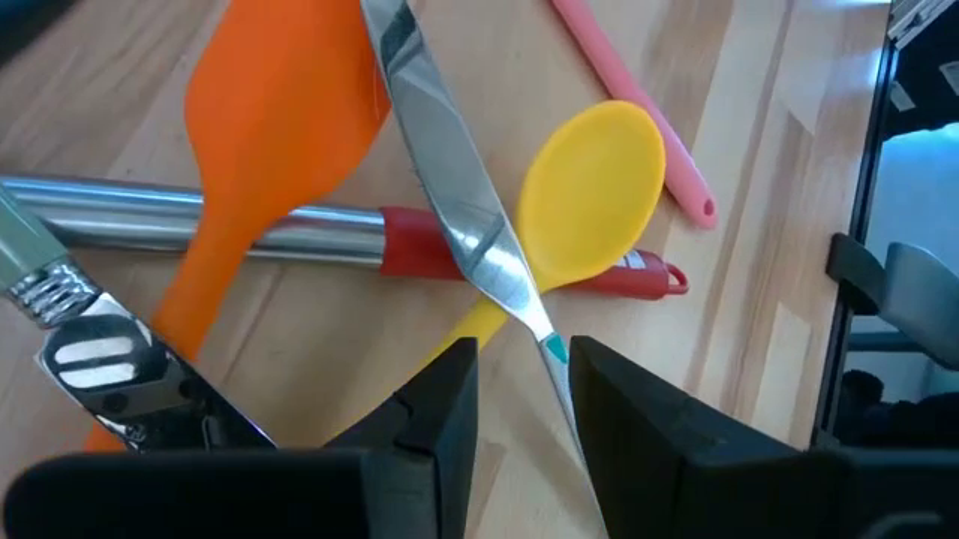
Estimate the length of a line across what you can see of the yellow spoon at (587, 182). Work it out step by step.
Real size ≈ 4.5 cm
Edge pixels: (565, 123), (617, 260)
Size in the image = √((617 − 565)² + (260 − 123)²) = 147 px
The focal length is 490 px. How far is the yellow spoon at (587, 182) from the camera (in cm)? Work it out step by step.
Depth = focal length × real size ÷ size in the image = 490 × 4.5 ÷ 147 = 15.0 cm
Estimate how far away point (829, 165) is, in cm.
28.2
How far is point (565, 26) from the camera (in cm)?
18.6
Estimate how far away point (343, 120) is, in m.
0.111
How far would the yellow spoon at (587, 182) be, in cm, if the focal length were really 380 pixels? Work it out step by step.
Depth = focal length × real size ÷ size in the image = 380 × 4.5 ÷ 147 = 11.6 cm
